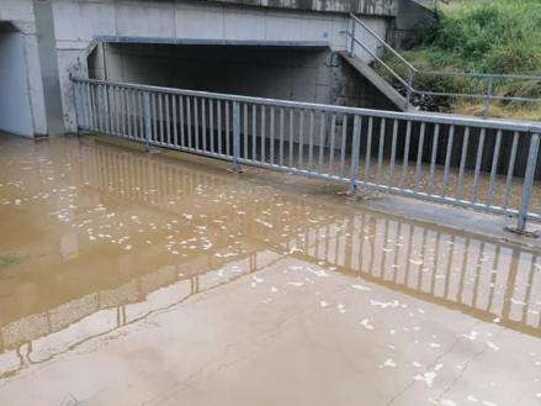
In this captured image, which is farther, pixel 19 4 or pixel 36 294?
pixel 19 4

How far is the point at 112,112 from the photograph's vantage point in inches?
381

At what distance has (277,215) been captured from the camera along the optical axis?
6.08 metres

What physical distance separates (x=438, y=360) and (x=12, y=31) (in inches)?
351

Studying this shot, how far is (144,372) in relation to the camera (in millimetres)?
3082

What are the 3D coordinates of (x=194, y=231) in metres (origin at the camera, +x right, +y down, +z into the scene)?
(-0.75, 0.28, 5.47)

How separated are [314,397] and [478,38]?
13860 millimetres

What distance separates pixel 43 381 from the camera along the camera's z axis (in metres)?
2.98

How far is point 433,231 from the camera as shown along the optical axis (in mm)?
5634

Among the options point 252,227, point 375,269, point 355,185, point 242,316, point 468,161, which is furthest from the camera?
point 468,161

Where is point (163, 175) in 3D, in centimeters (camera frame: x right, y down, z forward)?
(-145, -36, 758)

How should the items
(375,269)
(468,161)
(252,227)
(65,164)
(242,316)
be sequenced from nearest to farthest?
(242,316) < (375,269) < (252,227) < (65,164) < (468,161)

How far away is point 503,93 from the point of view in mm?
12933

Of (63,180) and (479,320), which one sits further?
(63,180)

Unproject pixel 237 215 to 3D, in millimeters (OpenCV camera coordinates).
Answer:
(-360, 137, 6033)

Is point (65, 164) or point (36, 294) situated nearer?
point (36, 294)

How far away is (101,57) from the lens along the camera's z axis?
15974 mm

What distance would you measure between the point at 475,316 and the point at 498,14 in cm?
1376

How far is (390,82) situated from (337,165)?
3655 mm

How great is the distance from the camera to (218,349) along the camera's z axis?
10.9ft

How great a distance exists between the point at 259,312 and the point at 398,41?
1383 centimetres

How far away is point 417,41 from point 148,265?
13.8 m

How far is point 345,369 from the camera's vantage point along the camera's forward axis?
314cm
